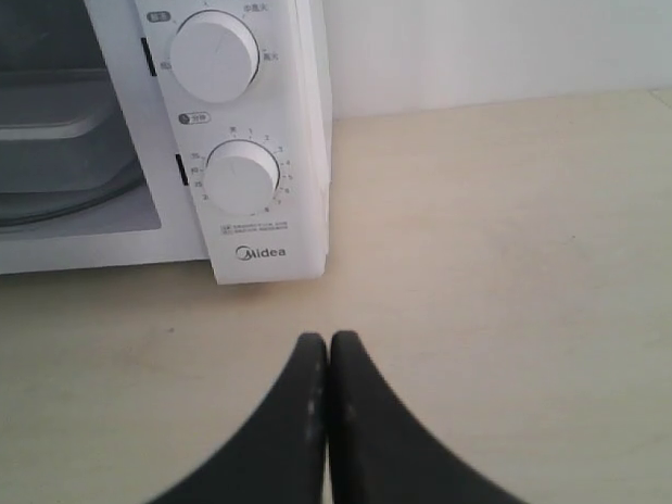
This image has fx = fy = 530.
Can you tell how far the dial panel at (236, 130) is from the camera?
=> about 31.8cm
What's the z-distance of the surface at (153, 347) from the camera?
=> about 38.2cm
For this photo, is the surface at (52, 421) or the surface at (453, 456) closer to the camera?
=> the surface at (453, 456)
Distance, the dial panel at (236, 130) to the surface at (153, 347)?
=> about 16.8cm
dist the surface at (162, 38) to the surface at (411, 21)?
=> about 38.4cm
Would you say the surface at (411, 21) lies more than 30cm from where the camera is? Return a boolean.
=> true
